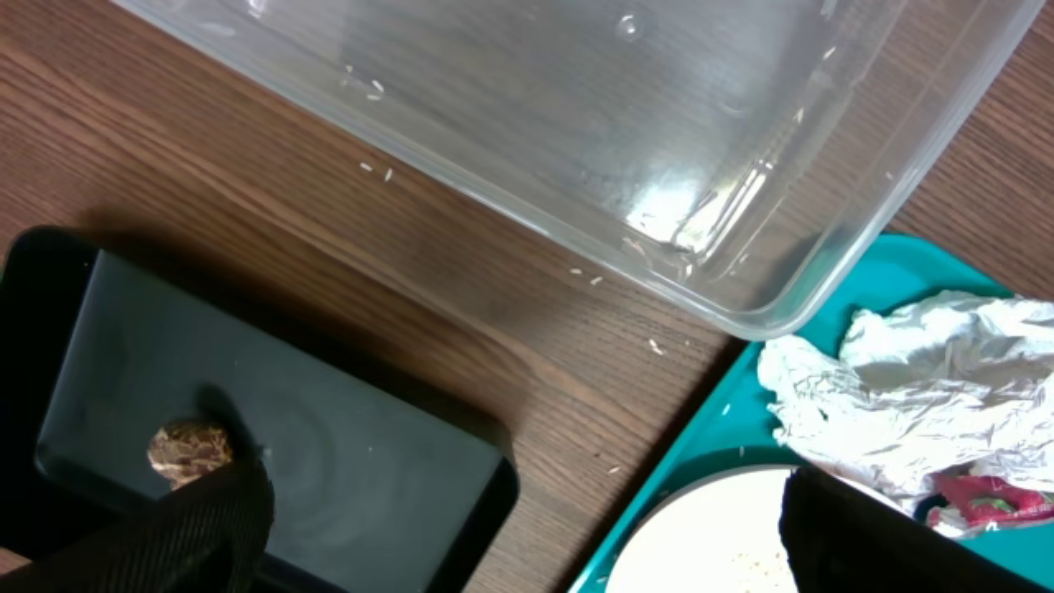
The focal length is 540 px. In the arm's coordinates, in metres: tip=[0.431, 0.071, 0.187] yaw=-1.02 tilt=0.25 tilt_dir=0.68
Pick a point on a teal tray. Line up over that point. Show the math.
Teal tray: at (906, 270)
Where the gripper would land: (537, 285)
Error right in the picture ≈ 0.184 m
Error up in the picture ≈ 0.014 m
Picture right, in the arm's axes = (cos(yaw), sin(yaw)) = (cos(-1.02), sin(-1.02)) = (0.523, -0.852)
Picture up, in the arm's axes = (-sin(yaw), cos(yaw)) = (0.852, 0.523)
Move = error right × picture right + error up × picture up = 0.184 × (0.523, -0.852) + 0.014 × (0.852, 0.523) = (0.108, -0.149) m
Goal = tip + move = (0.431, 0.071) + (0.108, -0.149) = (0.539, -0.078) m
Distance to move = √(0.108² + (-0.149)²) = 0.184 m
Lined up to begin with (within 0.02 m)? 0.184 ≥ 0.02, so no
